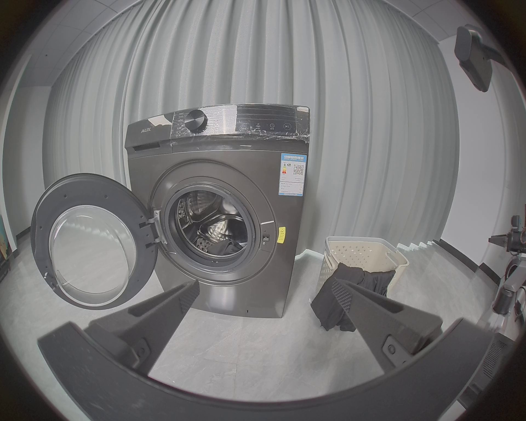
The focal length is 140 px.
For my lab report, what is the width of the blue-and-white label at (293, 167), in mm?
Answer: I'd estimate 66 millimeters.
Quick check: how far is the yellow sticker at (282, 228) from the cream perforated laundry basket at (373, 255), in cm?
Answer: Roughly 66.3 centimeters in a straight line.
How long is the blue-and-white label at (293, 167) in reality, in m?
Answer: Maybe 0.110 meters.
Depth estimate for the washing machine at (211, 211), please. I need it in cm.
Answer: 73.6 centimeters.
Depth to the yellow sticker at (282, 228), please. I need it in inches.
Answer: Somewhere near 16.2 inches.
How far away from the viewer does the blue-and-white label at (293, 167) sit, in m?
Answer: Somewhere near 0.355 meters.
